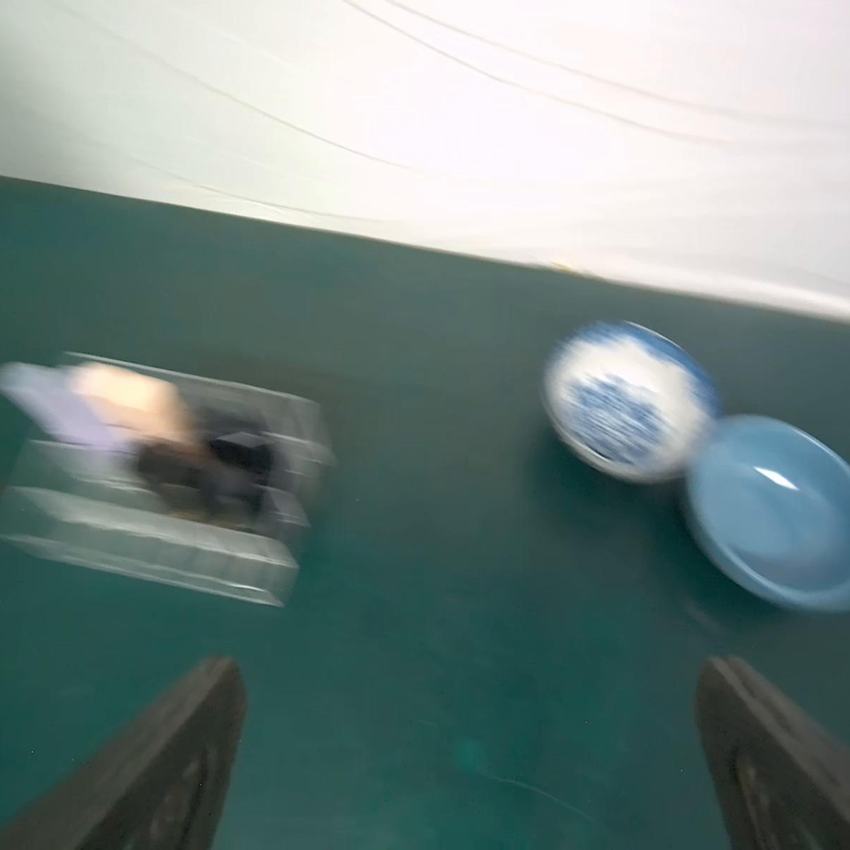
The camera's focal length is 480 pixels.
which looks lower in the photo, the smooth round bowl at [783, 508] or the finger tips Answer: The finger tips
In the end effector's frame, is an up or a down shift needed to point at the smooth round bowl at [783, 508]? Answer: Down
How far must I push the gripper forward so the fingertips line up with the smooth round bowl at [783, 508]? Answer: 8.4 inches
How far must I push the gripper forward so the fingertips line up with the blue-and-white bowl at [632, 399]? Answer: 10.7 inches
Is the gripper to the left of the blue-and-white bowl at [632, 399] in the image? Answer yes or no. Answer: Yes
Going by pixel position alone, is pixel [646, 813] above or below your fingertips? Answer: Below
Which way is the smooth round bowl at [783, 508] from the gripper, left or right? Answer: Right
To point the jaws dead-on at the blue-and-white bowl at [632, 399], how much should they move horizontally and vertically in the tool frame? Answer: Right: 5.1 inches and down: 2.6 inches
